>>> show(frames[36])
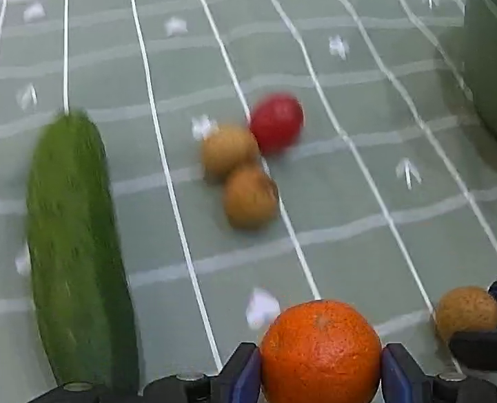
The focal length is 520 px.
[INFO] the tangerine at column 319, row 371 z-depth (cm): 13.6
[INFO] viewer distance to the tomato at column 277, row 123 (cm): 24.2
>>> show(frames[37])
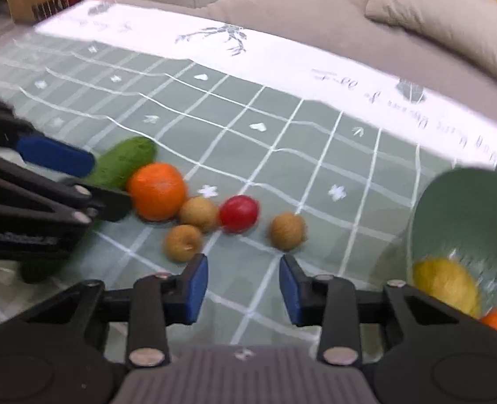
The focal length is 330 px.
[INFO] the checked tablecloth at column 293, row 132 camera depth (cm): 31.7
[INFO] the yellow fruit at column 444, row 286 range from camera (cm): 16.0
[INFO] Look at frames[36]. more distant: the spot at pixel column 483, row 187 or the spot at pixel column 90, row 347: spot at pixel column 483, row 187
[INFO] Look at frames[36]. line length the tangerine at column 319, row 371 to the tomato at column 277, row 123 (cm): 13.6
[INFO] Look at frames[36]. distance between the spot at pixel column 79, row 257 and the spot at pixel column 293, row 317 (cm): 8.4
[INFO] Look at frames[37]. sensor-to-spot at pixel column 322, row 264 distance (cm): 23.1
